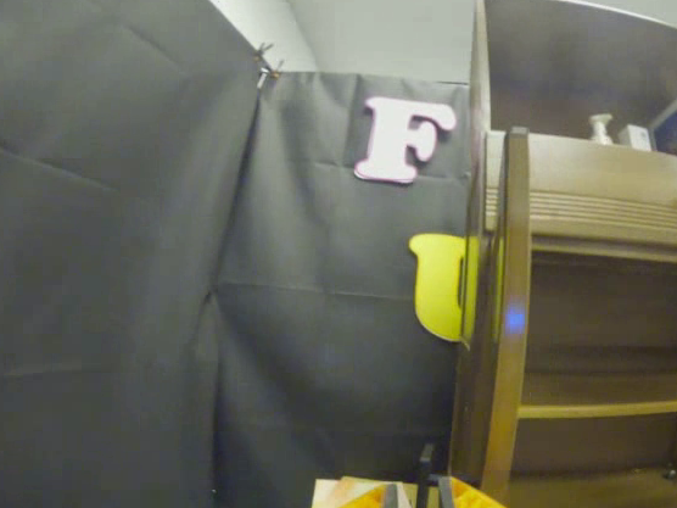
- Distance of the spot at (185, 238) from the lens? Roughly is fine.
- Looks like 86 centimeters.
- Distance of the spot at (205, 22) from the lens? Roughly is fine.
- Looks like 89 centimeters.
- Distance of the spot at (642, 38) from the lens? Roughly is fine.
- Looks like 52 centimeters.
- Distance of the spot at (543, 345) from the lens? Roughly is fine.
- Looks like 70 centimeters.
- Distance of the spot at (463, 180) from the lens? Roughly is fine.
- Looks like 101 centimeters.
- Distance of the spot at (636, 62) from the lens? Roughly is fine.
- Looks like 59 centimeters.
